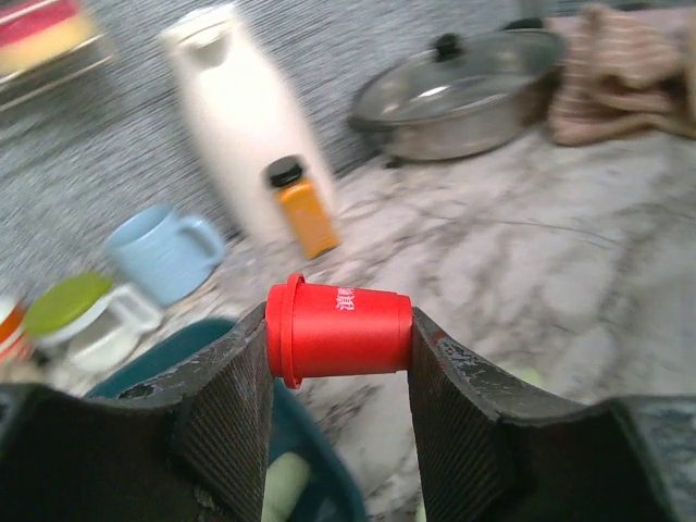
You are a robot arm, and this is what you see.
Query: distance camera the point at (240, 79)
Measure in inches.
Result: 16.4
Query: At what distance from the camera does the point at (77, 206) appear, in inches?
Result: 20.3
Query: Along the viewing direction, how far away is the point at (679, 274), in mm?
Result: 308
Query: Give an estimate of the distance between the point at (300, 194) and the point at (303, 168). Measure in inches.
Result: 1.0
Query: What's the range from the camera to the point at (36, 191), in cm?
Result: 48.9
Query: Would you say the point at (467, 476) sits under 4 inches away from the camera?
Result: Yes.
